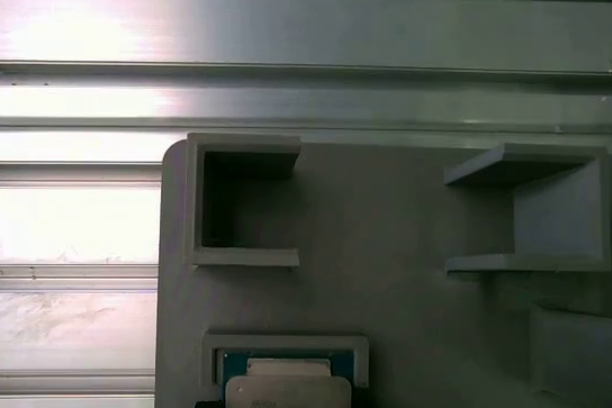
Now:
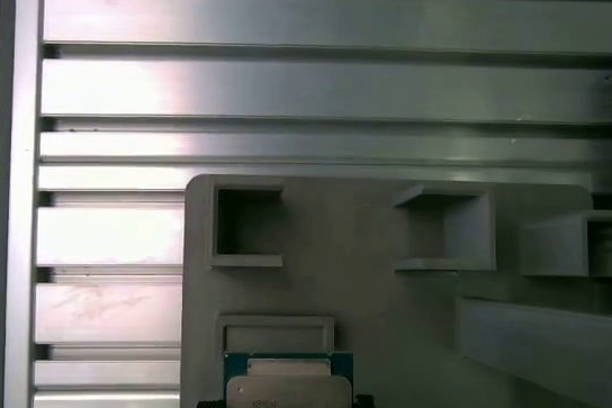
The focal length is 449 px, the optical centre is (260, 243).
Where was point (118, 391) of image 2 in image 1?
out of view
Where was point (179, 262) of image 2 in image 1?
[154, 260]
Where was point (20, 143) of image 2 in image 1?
out of view
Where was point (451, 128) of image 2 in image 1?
[519, 83]
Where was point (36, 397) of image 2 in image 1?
out of view
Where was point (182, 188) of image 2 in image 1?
[160, 160]
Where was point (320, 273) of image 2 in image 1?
[347, 276]
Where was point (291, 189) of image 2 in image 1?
[310, 158]
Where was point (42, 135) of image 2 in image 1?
out of view
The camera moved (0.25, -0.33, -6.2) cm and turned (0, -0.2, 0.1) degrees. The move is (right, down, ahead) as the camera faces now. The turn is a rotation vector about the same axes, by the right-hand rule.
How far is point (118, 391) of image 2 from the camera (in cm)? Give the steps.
In image 1: out of view, so can't triangulate
Depth by eye ~ 23.1 cm
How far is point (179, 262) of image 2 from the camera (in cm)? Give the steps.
In image 1: (154, 260)
Lens distortion: small
Corrected for the turn = (154, 260) rotated by (0, 0.2, -0.1) degrees = (156, 260)
Shift in x = 156 - 179 = -23 px
Pixels from centre = 156 - 260 = -104 px
Depth = (focal length * move right - pixels from centre * move ahead) / shift = (449 * 0.25 - (-104) * (-6.2)) / (-23) = (112.25 - 644.8) / (-23) = -532.55 / (-23) = 23.2 cm
